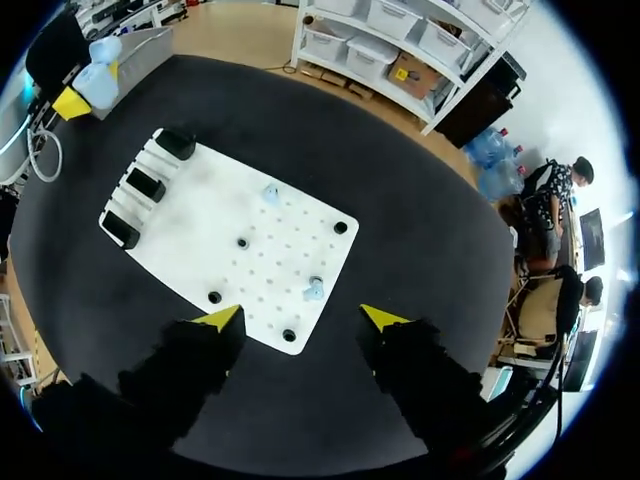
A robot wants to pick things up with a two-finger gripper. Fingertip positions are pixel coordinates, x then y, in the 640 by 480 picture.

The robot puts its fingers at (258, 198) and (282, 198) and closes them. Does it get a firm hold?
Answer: Yes

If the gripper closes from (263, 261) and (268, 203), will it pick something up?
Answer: No

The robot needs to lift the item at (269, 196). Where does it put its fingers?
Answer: [[254, 199], [287, 199]]

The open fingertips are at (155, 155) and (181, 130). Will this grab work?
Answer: Yes

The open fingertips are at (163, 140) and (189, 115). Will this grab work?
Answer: No

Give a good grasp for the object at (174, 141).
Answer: [[158, 165], [195, 131]]

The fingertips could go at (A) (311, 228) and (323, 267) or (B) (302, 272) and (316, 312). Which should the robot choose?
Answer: B

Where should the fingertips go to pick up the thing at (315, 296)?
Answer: [[306, 274], [310, 310]]

